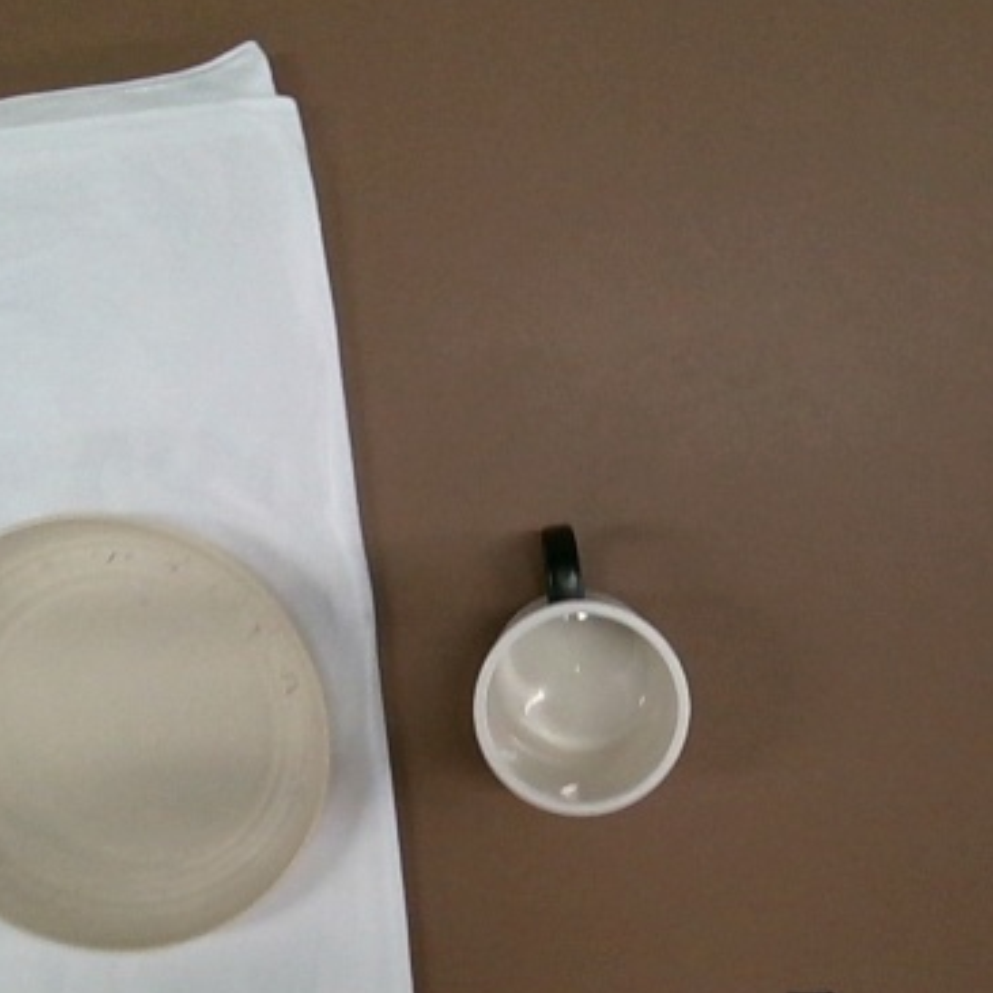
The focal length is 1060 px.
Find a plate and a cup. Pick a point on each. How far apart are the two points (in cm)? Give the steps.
Plate: pixel (107, 708), depth: about 54.7 cm
Cup: pixel (583, 689), depth: about 54.3 cm
Offset in the image plane: about 24.8 cm
Depth offset = 54.7 - 54.3 = 0.4 cm
Total distance = sqrt(offset in the image plane^2 + depth offset^2) = sqrt(24.8^2 + 0.4^2) = 24.8 cm
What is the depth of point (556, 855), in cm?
56.3
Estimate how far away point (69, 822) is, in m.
0.554
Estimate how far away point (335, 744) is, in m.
0.552
